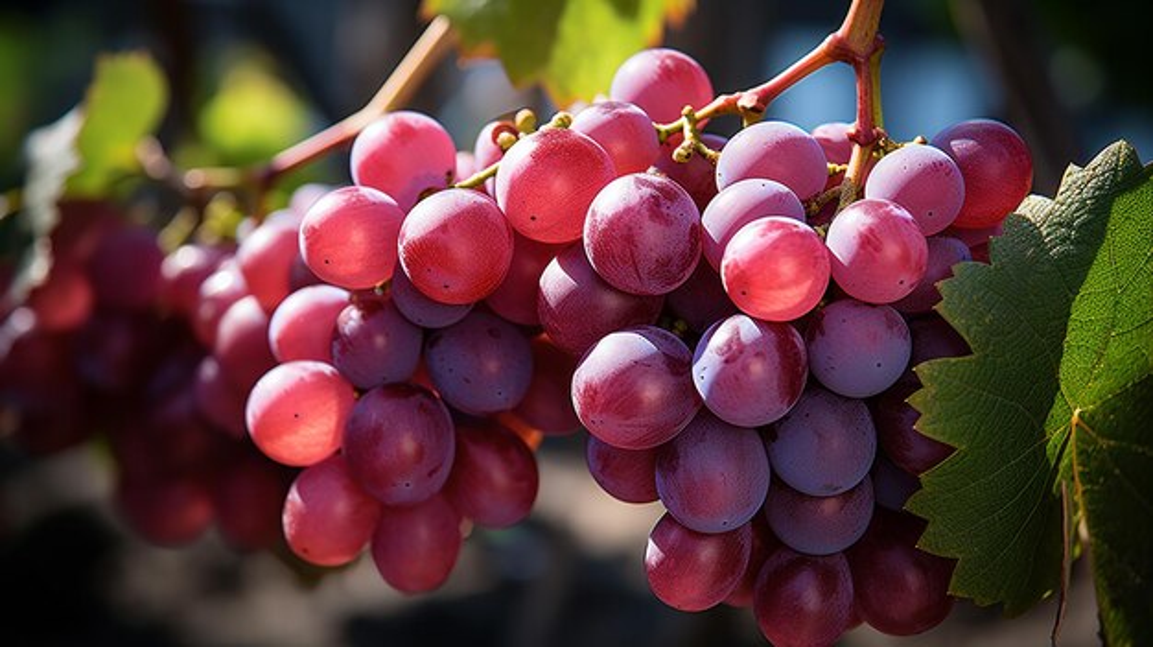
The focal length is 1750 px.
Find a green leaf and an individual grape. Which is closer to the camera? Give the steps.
Green leaf: at (116, 120), depth: about 46.9 cm
Individual grape: at (636, 388), depth: about 30.2 cm
Comparison: 30.2 < 46.9
Closer: individual grape
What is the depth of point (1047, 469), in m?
0.314
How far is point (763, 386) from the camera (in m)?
0.298
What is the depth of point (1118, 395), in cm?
30.9
